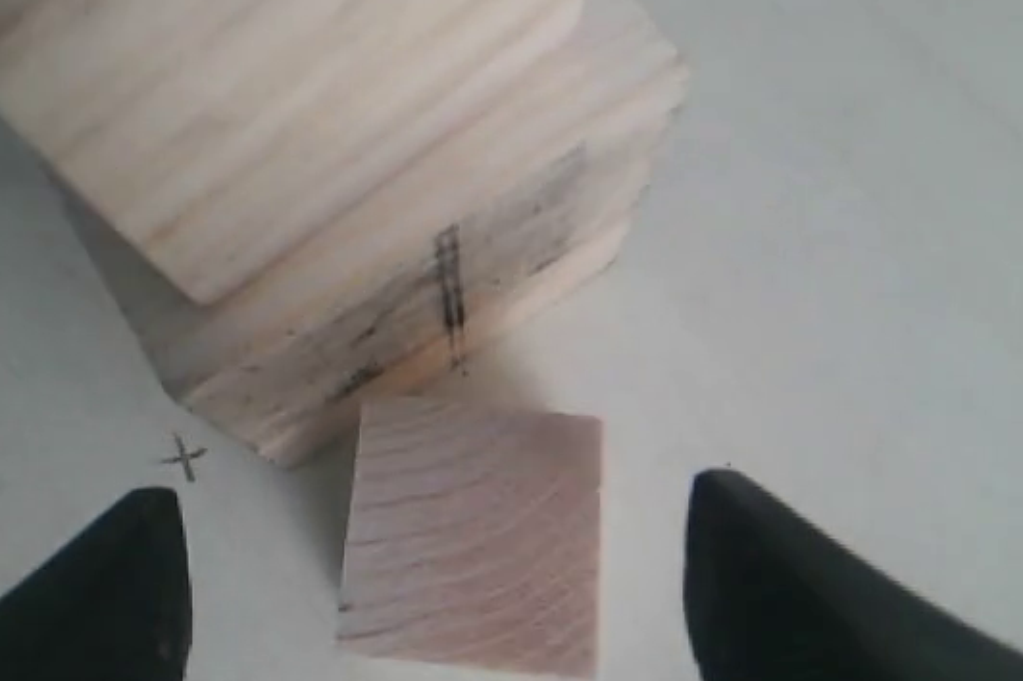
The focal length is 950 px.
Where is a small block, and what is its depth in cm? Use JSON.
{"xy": [472, 535], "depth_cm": 14.4}
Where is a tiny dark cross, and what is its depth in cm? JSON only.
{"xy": [185, 456], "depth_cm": 18.9}
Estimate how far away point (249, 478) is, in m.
0.187
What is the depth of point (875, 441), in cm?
18.3
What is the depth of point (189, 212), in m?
0.093
